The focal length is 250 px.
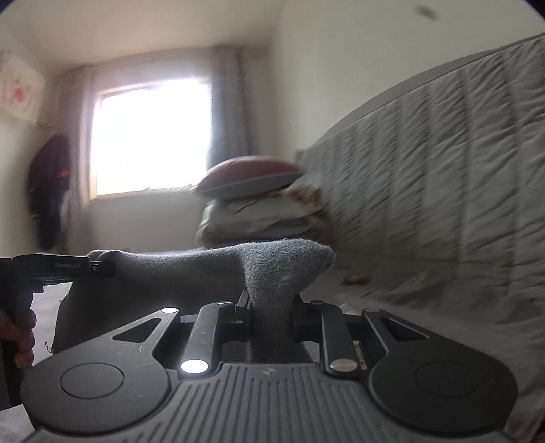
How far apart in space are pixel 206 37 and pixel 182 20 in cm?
40.6

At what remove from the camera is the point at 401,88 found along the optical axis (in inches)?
25.35

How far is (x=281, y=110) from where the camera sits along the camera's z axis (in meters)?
2.145

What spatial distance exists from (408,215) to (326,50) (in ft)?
3.696

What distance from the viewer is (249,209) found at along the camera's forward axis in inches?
35.94

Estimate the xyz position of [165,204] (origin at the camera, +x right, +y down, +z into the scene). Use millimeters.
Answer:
(-1087, -273, 2473)

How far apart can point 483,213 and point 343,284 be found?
1.474ft

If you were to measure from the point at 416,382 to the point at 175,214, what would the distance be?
2664 millimetres

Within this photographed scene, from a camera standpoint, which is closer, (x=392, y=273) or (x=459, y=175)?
(x=459, y=175)

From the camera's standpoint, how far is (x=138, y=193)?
2.406 metres

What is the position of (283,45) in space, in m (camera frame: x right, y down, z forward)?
(0.121, -1.714, 1.897)

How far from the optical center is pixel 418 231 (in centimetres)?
55.1

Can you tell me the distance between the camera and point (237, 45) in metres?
2.353

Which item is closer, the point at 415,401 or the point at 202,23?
the point at 415,401

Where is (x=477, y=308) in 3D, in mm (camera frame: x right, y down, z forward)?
(365, 138, 323)

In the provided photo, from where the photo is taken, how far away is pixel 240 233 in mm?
902

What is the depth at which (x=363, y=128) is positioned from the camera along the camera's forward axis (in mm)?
859

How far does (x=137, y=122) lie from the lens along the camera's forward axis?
242.4cm

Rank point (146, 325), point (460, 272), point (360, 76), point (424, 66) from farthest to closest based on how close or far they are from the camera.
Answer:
point (360, 76), point (424, 66), point (460, 272), point (146, 325)

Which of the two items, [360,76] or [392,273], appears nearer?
[392,273]

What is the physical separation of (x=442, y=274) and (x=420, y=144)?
1.139 ft

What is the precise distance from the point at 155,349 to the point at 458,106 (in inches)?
27.13

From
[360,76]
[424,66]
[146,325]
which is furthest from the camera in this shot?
[360,76]
